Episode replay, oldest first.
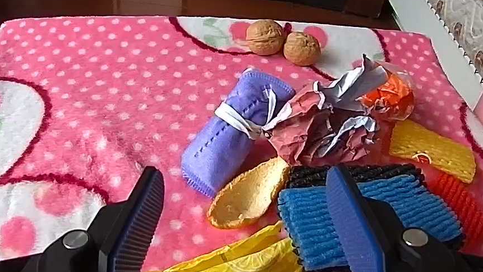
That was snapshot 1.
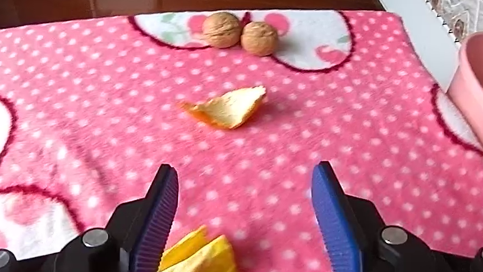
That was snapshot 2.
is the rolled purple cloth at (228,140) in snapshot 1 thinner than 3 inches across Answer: yes
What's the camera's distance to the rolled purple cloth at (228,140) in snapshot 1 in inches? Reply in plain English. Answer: Looks like 9.0 inches.
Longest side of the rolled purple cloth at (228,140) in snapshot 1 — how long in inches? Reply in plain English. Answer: It comes to about 3.8 inches.
